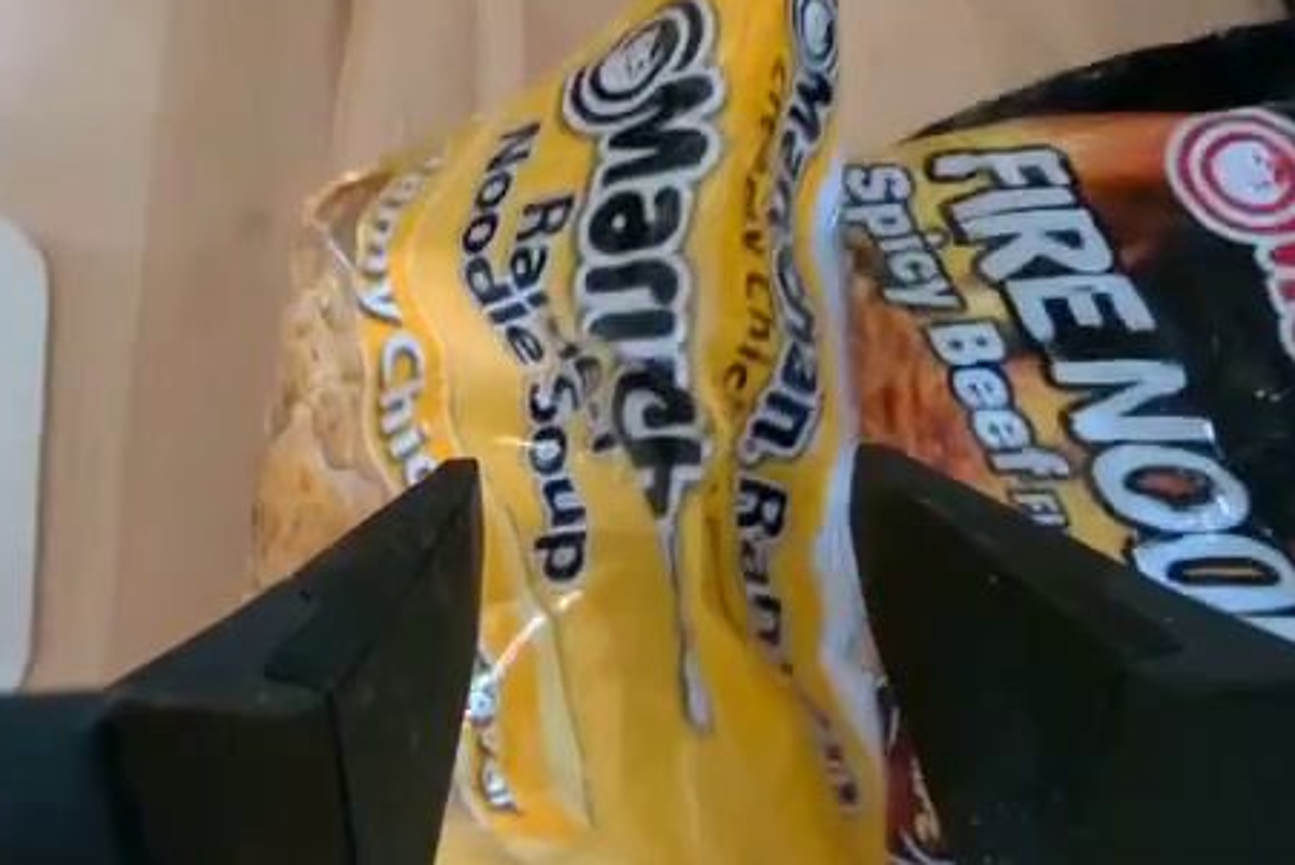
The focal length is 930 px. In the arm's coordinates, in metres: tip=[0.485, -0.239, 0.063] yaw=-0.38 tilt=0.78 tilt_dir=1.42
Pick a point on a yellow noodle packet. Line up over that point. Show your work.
Yellow noodle packet: pixel (621, 412)
Spot straight below the gripper: (652, 509)
Gap right in the picture: about -0.002 m
Gap up in the picture: about 0.011 m
Picture right, in the arm's axes = (cos(yaw), sin(yaw)) = (cos(-0.38), sin(-0.38)) = (0.929, -0.371)
Picture up, in the arm's axes = (-sin(yaw), cos(yaw)) = (0.371, 0.929)
Move = gap right * picture right + gap up * picture up = -0.002 * (0.929, -0.371) + 0.011 * (0.371, 0.929) = (0.002, 0.011) m
Target = tip + move = (0.485, -0.239) + (0.002, 0.011) = (0.487, -0.228) m
Distance to move = sqrt(0.002^2 + 0.011^2) = 0.011 m
Lined up before moving (within 0.02 m)? 0.011 < 0.02, so yes
